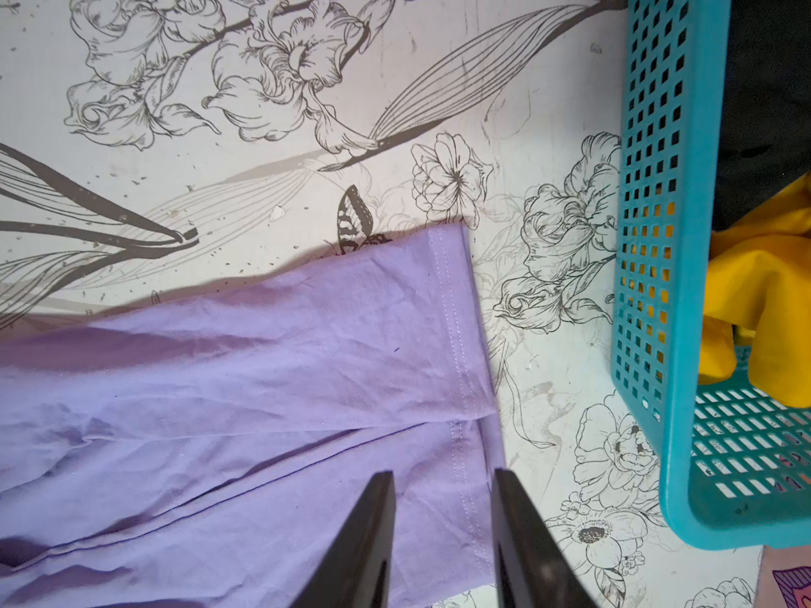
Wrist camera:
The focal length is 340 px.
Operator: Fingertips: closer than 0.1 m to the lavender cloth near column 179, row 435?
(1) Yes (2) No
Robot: 2
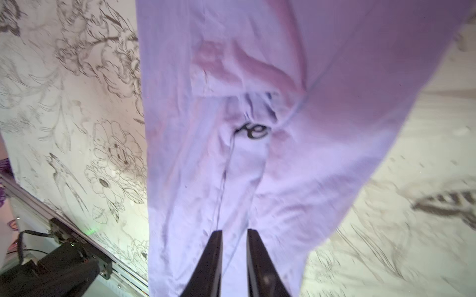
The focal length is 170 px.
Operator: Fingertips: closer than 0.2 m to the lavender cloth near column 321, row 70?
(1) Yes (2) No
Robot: 1
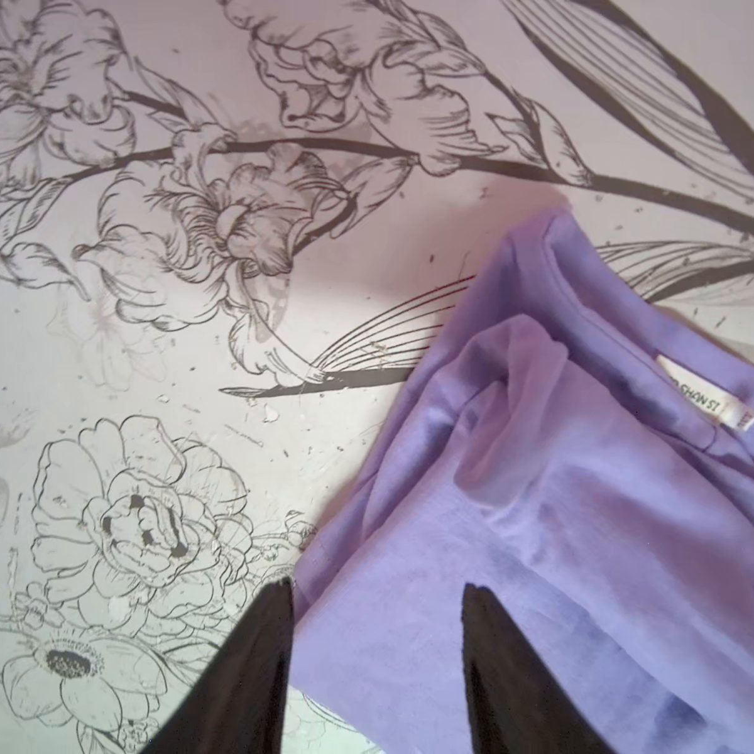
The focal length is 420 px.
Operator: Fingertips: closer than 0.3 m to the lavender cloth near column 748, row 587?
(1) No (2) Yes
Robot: 2
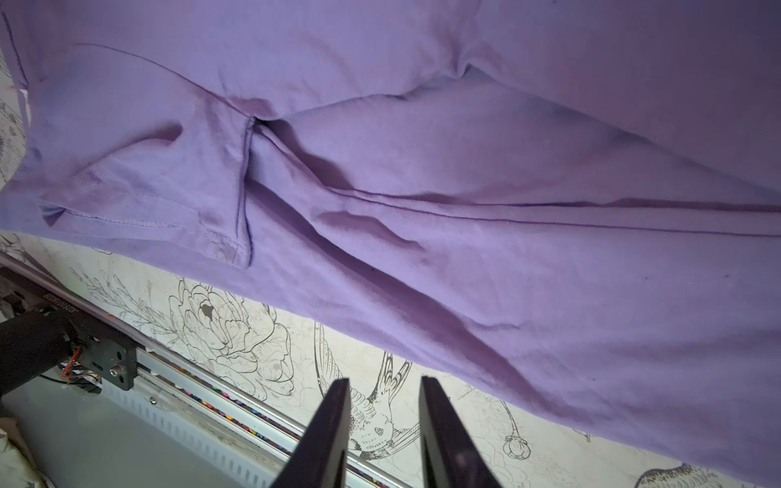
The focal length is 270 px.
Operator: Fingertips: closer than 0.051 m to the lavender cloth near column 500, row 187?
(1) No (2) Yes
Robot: 1
